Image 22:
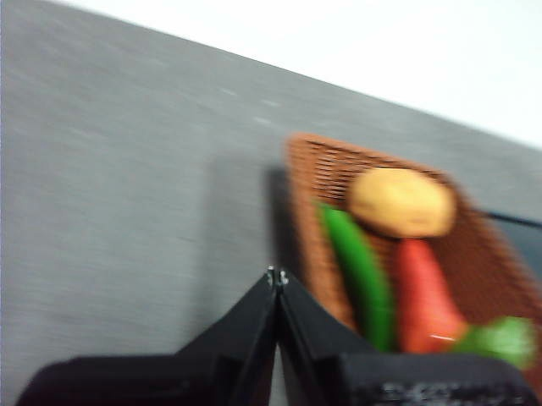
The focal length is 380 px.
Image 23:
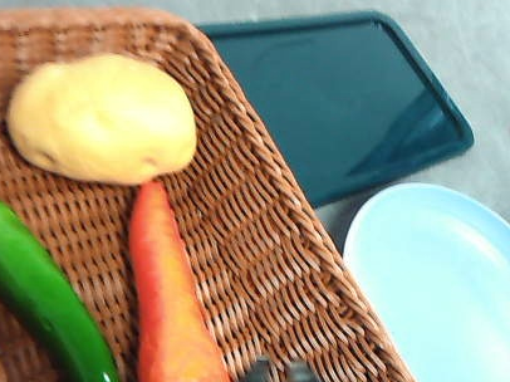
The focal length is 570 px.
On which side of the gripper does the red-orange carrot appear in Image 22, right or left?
right
